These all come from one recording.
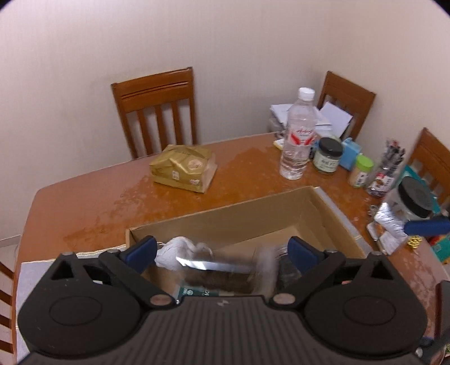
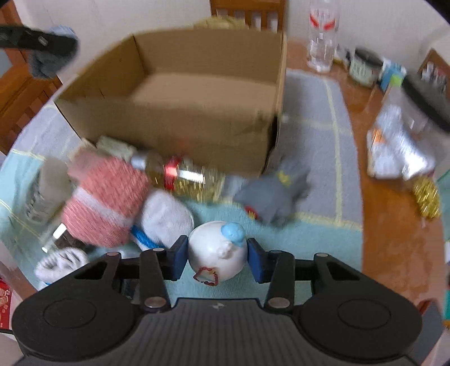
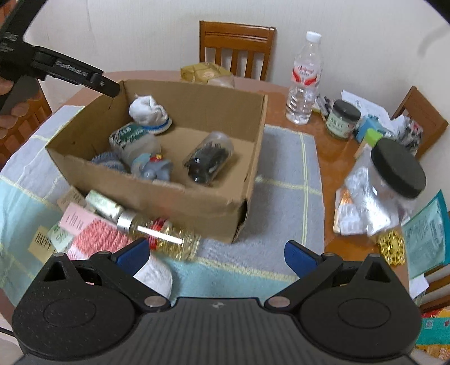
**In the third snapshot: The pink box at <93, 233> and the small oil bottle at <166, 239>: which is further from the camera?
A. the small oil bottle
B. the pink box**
A

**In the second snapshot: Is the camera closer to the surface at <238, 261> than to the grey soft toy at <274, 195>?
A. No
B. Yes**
B

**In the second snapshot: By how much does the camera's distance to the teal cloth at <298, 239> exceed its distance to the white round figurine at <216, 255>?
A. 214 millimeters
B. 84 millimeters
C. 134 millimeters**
B

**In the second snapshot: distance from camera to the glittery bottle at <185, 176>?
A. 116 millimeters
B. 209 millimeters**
B

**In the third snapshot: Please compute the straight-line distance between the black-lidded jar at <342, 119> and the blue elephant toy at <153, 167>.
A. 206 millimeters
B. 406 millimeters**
B

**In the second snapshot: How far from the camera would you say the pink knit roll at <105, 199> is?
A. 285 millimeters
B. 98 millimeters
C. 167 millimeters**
C

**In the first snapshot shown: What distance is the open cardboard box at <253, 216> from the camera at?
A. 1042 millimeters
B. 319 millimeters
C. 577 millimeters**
B

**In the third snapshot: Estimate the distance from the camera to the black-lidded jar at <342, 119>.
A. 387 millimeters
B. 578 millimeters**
A

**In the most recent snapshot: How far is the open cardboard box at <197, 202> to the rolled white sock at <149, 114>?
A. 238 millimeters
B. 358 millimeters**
A

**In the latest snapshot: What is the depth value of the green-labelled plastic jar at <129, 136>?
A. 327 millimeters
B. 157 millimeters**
A

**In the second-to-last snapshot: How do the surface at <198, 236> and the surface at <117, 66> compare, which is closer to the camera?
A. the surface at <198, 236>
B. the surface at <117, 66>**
A

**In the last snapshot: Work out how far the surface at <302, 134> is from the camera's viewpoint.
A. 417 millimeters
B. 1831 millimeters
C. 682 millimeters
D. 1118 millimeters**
A

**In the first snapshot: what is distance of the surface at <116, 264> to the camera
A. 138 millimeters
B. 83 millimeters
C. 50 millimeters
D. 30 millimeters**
B

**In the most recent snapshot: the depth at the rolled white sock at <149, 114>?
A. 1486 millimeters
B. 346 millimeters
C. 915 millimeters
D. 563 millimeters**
B

